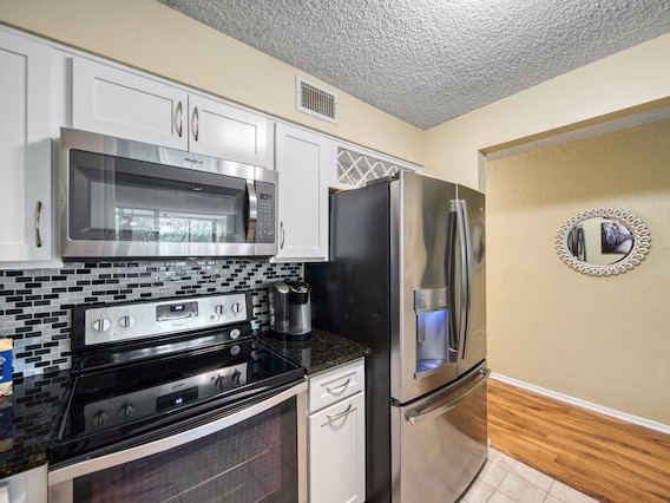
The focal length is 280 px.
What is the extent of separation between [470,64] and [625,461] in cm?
284

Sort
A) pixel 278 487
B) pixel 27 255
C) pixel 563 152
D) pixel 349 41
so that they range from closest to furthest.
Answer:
pixel 27 255 → pixel 278 487 → pixel 349 41 → pixel 563 152

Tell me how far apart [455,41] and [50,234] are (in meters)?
1.99

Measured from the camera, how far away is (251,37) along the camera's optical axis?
1.43 meters

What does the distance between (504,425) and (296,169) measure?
2.69m

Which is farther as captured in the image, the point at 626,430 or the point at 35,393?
the point at 626,430

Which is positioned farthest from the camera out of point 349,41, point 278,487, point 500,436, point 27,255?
point 500,436

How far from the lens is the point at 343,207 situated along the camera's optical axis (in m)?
1.72

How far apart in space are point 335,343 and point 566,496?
1665 mm

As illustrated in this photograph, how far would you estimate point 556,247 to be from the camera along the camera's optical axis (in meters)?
2.86

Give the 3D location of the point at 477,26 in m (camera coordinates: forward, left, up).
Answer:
(1.36, -0.68, 1.08)

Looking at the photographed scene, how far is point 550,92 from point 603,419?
2.77m

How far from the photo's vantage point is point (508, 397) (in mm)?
2898

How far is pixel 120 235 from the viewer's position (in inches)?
40.7

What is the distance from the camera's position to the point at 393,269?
139 centimetres

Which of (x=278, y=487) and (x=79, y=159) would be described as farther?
(x=278, y=487)

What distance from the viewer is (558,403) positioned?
2782 millimetres

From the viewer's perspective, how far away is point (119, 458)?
2.64 ft

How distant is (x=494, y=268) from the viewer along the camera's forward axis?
3304 millimetres

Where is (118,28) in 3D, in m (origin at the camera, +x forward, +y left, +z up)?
(1.12, 0.88, 0.90)

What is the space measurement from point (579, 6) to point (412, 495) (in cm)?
240

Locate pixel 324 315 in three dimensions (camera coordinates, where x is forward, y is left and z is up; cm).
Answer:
(183, 7, -42)

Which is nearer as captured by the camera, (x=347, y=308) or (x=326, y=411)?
(x=326, y=411)
